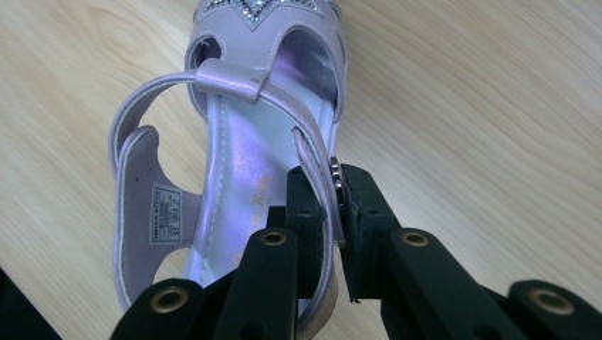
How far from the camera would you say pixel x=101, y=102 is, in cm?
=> about 17.8 centimetres
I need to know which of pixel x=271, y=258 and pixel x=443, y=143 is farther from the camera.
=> pixel x=443, y=143
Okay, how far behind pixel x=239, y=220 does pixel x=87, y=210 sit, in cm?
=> about 5.0 centimetres
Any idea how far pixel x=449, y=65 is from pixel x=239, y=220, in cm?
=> about 15.7 centimetres
